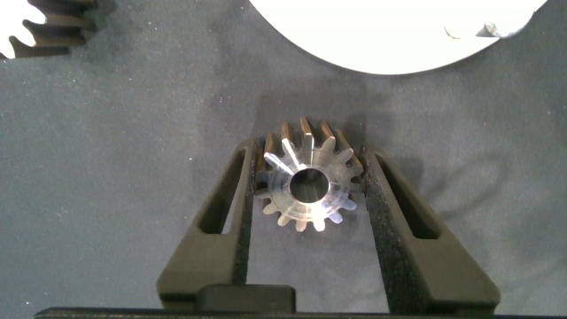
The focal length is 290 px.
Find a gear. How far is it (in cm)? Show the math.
Location: (306, 174)
Edges: (299, 231), (317, 127)
Apparent span = sqrt((317 - 299)**2 + (231 - 127)**2) = 106 px
Real span ~ 4.5 cm
Depth = focal length * real span / apparent span = 290 * 4.5 / 106 = 12.3 cm
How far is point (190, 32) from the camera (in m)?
0.108
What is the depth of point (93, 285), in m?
0.154
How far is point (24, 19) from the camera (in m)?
0.084
